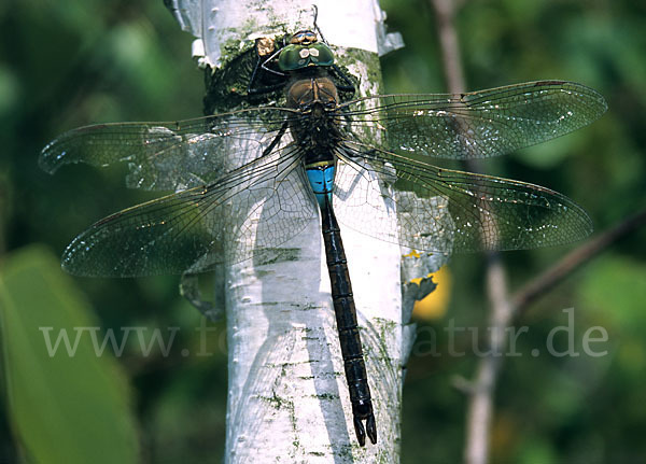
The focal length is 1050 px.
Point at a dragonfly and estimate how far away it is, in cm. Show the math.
Pixel: (327, 181)
Opposite edges: (47, 168), (603, 112)
Apparent size = √((603 - 47)² + (168 - 112)²) = 559 px
Actual size ≈ 9.8 cm
Distance = focal length × actual size / apparent size = 1050 × 9.8 / 559 = 18.4 cm
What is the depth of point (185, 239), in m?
0.185
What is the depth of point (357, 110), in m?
0.176
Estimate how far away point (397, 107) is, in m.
0.186
